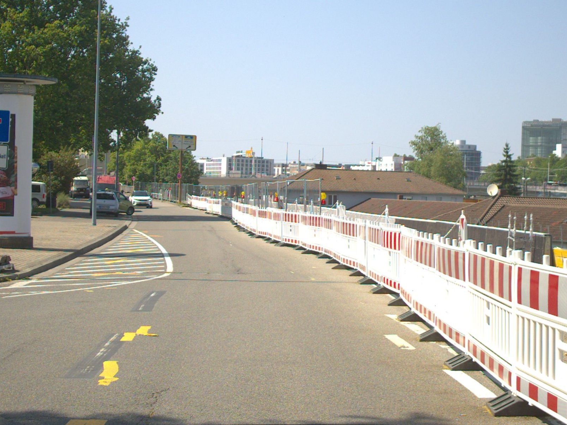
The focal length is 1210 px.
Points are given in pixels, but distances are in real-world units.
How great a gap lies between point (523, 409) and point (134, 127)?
208 ft

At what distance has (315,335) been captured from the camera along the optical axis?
13012mm

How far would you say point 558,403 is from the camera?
7690 mm

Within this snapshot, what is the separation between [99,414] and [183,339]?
436cm

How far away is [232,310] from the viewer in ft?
52.6

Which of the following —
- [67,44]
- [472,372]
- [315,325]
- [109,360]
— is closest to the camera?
[472,372]

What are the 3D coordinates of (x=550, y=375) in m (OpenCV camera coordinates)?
(1.71, 1.04, 7.77)

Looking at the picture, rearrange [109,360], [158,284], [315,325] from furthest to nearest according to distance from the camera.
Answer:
[158,284], [315,325], [109,360]

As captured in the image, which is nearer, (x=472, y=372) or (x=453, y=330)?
(x=472, y=372)

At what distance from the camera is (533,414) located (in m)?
7.94

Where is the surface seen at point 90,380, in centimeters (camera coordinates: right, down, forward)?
(-158, 137, 998)

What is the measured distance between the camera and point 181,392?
30.7ft

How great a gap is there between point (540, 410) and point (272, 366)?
3371 mm

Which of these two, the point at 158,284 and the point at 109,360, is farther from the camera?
the point at 158,284

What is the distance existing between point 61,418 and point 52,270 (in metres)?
16.7

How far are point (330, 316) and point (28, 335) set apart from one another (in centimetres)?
408

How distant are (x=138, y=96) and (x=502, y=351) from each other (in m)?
62.8

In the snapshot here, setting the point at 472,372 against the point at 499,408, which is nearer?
the point at 499,408

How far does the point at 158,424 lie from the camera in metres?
7.98

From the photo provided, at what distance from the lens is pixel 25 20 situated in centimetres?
6698

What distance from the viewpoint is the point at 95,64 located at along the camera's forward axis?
222ft

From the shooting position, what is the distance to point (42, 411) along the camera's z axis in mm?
8429

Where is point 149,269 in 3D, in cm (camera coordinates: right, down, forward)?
(-274, 116, 2479)
